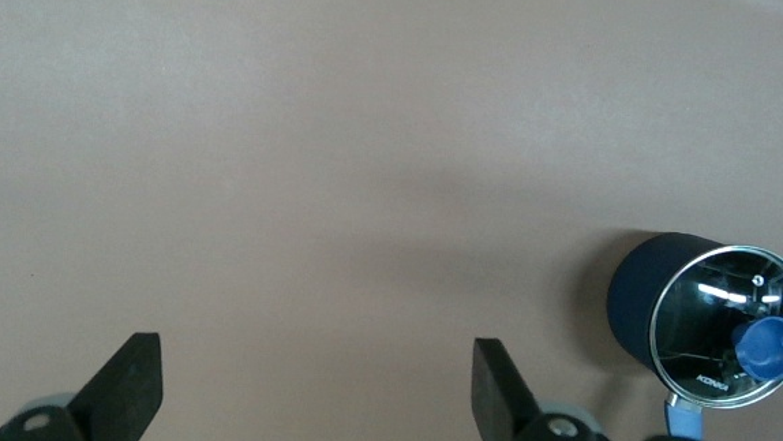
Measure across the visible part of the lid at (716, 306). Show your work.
Real span ~ 15.8 cm
Edges: (716, 250), (716, 406)
Span in the image = 406 - 250 = 156 px
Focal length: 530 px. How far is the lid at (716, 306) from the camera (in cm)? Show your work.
Distance = focal length * real span / span in the image = 530 * 15.8 / 156 = 53.7 cm
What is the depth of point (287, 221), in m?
0.568
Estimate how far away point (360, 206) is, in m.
0.574
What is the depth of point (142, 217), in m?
0.555
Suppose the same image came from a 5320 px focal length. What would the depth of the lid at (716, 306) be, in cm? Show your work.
Distance = focal length * real span / span in the image = 5320 * 15.8 / 156 = 538.8 cm
